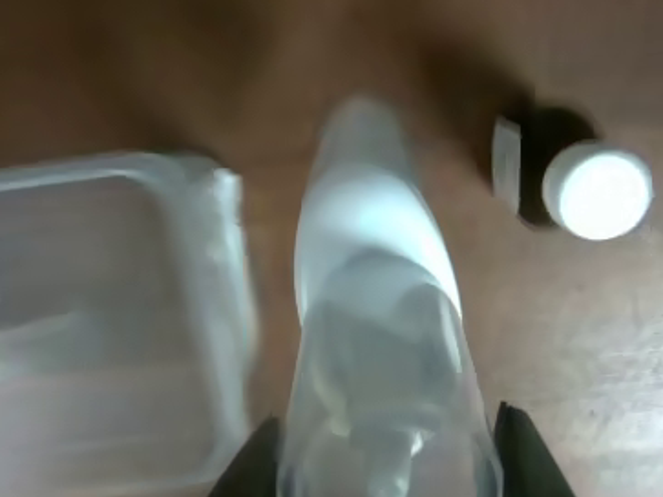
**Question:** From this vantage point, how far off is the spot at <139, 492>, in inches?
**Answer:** Around 14.4 in.

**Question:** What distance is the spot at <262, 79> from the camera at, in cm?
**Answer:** Around 29.3 cm.

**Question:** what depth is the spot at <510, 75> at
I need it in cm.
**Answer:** Around 28.3 cm.

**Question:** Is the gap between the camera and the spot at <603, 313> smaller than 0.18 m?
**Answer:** No.

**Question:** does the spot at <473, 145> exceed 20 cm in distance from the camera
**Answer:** Yes.

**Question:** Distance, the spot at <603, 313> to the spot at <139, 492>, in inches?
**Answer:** Around 11.4 in.

